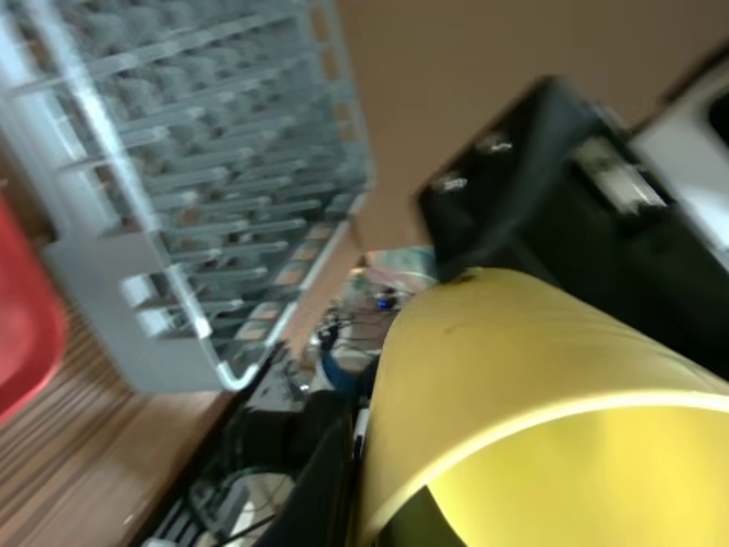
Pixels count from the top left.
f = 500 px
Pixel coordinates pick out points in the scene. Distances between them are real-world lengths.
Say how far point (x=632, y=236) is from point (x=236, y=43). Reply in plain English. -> It's about 531mm.
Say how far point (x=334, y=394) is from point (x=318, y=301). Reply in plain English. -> It's about 293mm.
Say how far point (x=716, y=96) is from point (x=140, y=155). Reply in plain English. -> It's about 439mm.
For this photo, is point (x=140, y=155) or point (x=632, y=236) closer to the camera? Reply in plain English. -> That's point (x=632, y=236).
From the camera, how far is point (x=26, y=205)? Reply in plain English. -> 349mm, roughly.
